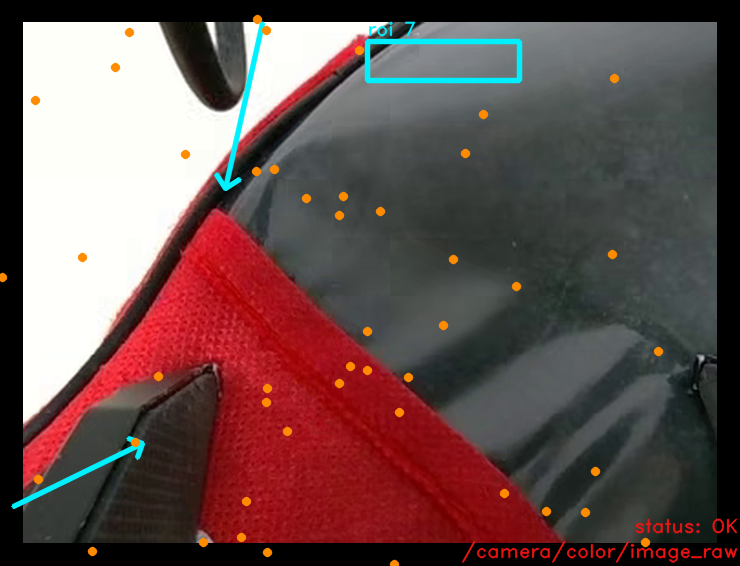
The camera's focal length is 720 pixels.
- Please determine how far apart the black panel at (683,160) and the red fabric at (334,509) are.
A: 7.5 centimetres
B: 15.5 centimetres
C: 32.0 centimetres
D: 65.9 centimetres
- A
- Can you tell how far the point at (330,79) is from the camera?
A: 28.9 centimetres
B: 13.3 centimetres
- B
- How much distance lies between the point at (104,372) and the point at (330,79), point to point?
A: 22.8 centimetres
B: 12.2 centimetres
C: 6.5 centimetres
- C
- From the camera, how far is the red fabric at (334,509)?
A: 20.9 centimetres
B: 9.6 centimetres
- B
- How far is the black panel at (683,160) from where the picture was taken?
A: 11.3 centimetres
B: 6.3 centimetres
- A
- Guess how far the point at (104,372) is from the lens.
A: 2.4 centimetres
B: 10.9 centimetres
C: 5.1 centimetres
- B
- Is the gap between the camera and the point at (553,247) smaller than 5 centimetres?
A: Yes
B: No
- B
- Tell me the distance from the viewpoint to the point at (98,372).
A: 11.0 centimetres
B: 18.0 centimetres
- A
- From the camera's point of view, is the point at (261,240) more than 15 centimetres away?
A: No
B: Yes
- A
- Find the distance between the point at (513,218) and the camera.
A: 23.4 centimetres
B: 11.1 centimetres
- B
